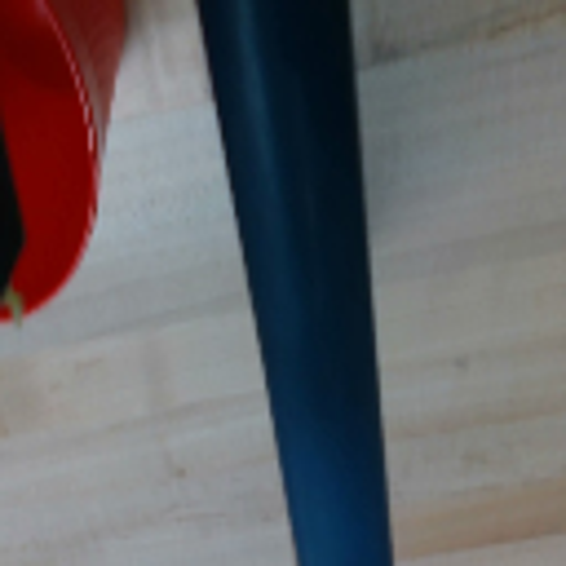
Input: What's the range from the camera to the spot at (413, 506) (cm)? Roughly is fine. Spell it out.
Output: thirty centimetres
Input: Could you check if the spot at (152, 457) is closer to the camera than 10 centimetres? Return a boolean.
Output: false
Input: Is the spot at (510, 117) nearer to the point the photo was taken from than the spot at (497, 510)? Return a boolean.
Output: true
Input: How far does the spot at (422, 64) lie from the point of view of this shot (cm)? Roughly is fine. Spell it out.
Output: twenty centimetres
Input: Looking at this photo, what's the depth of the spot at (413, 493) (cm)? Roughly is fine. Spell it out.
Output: twenty-nine centimetres
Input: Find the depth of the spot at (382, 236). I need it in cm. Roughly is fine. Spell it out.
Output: twenty-three centimetres
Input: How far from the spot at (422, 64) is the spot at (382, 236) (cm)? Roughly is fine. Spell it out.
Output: five centimetres
